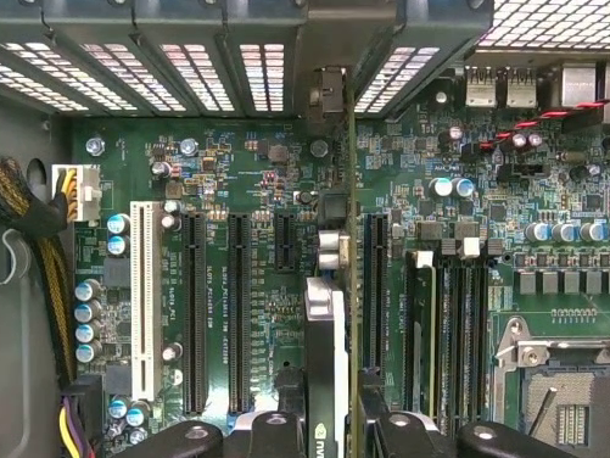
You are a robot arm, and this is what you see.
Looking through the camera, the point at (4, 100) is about 17.4 cm away.
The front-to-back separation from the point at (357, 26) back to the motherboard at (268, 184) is 10.7 cm.
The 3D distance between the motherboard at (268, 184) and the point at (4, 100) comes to 10.8 cm.
